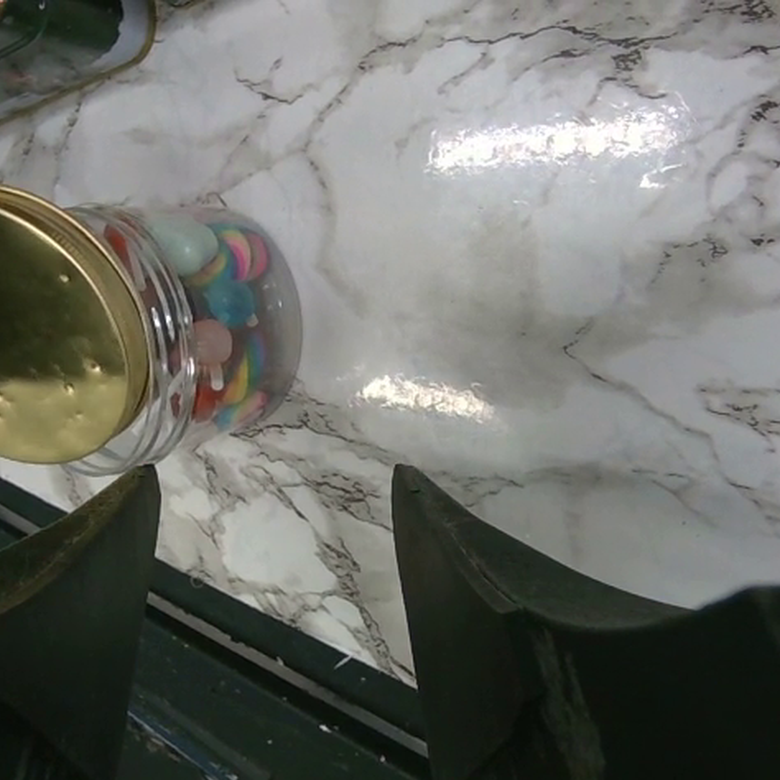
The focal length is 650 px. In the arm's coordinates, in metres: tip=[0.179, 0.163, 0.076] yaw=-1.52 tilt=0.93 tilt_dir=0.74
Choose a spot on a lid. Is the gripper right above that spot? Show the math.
Lid: at (12, 305)
Going straight down, the gripper lands at: (415, 430)
Offset right in the image ≈ -0.070 m
Offset up in the image ≈ 0.040 m
Image right, in the arm's axes = (cos(yaw), sin(yaw)) = (cos(-1.52), sin(-1.52)) = (0.051, -0.999)
Image up, in the arm's axes = (-sin(yaw), cos(yaw)) = (0.999, 0.051)
Move = offset right * image right + offset up * image up = -0.070 * (0.051, -0.999) + 0.040 * (0.999, 0.051) = (0.036, 0.072) m
Target = tip + move = (0.179, 0.163) + (0.036, 0.072) = (0.215, 0.235) m
Length of the move = sqrt(0.036^2 + 0.072^2) = 0.080 m
Lined up (within 0.02 m)? 0.080 >= 0.02, so no
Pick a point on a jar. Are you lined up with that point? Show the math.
Jar: at (92, 338)
Going straight down, the gripper lands at: (415, 430)
Offset right in the image ≈ -0.048 m
Offset up in the image ≈ 0.032 m
Image right, in the arm's axes = (cos(yaw), sin(yaw)) = (cos(-1.52), sin(-1.52)) = (0.051, -0.999)
Image up, in the arm's axes = (-sin(yaw), cos(yaw)) = (0.999, 0.051)
Move = offset right * image right + offset up * image up = -0.048 * (0.051, -0.999) + 0.032 * (0.999, 0.051) = (0.030, 0.050) m
Target = tip + move = (0.179, 0.163) + (0.030, 0.050) = (0.209, 0.213) m
Length of the move = sqrt(0.030^2 + 0.050^2) = 0.058 m
Lined up (within 0.02 m)? 0.058 >= 0.02, so no
